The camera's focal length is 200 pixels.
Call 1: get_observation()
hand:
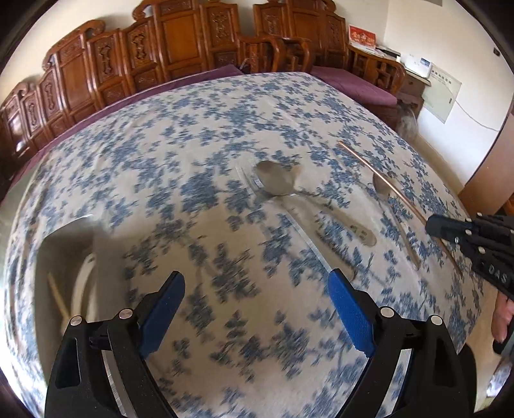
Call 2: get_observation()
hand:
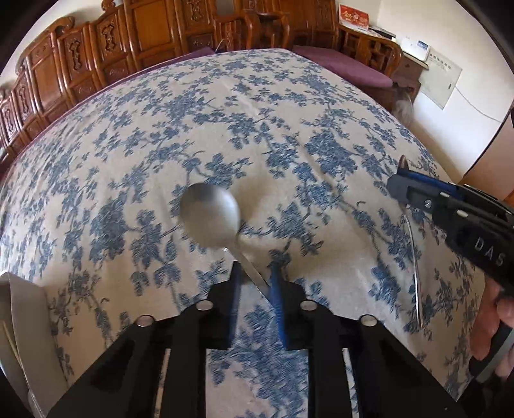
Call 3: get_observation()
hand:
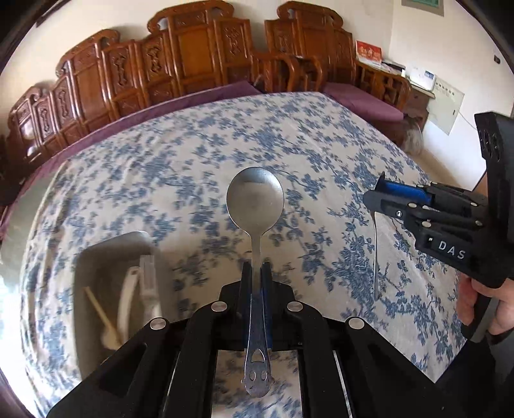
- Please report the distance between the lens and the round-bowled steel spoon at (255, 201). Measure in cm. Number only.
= 15.3
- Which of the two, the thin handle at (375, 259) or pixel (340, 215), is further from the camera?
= pixel (340, 215)
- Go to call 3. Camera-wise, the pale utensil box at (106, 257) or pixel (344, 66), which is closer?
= pale utensil box at (106, 257)
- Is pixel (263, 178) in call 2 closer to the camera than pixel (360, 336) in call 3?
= no
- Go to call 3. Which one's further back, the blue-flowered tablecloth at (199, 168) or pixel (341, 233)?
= blue-flowered tablecloth at (199, 168)
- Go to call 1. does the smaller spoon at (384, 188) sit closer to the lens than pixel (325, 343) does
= no
